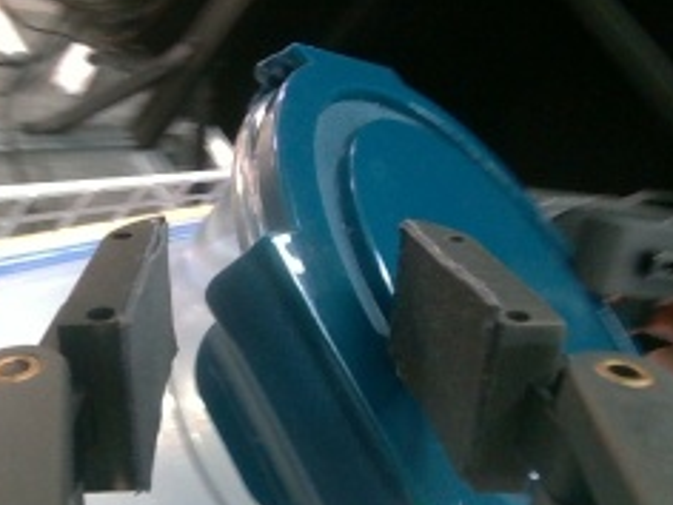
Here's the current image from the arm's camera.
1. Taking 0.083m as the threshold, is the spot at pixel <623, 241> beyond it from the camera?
yep
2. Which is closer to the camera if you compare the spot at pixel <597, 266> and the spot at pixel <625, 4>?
the spot at pixel <597, 266>
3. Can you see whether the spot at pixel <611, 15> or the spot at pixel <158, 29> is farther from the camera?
the spot at pixel <158, 29>
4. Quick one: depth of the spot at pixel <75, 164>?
about 1.505m
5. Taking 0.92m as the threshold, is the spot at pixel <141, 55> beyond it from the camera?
yep
